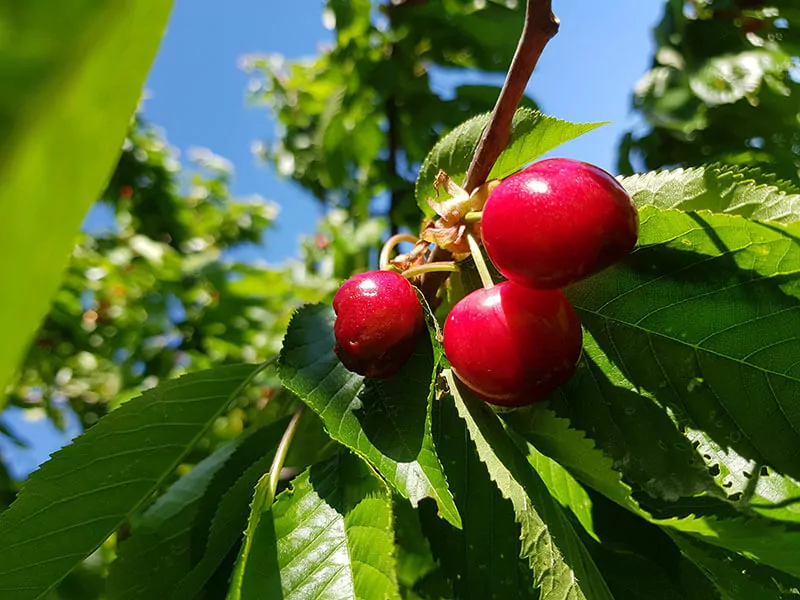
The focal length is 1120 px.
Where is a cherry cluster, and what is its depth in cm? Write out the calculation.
Position in the image: (507, 312)
Edge pixels: (366, 375), (630, 201)
Span in the image = sqrt((630 - 366)**2 + (375 - 201)**2) = 316 px
True span ~ 5.1 cm
Depth = focal length * true span / span in the image = 1120 * 5.1 / 316 = 18.1 cm
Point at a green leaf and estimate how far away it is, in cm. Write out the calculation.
Position in the image: (370, 407)
Edge pixels: (290, 325), (458, 525)
Span in the image = sqrt((458 - 290)**2 + (525 - 325)**2) = 261 px
True span ~ 4.4 cm
Depth = focal length * true span / span in the image = 1120 * 4.4 / 261 = 18.9 cm
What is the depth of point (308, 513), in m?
0.198
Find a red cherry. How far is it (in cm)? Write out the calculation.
Position in the image: (557, 224)
Edge pixels: (483, 236), (635, 210)
Span in the image = sqrt((635 - 483)**2 + (236 - 210)**2) = 154 px
True span ~ 2.4 cm
Depth = focal length * true span / span in the image = 1120 * 2.4 / 154 = 17.5 cm
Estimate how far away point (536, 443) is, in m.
0.193
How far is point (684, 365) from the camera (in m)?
0.188
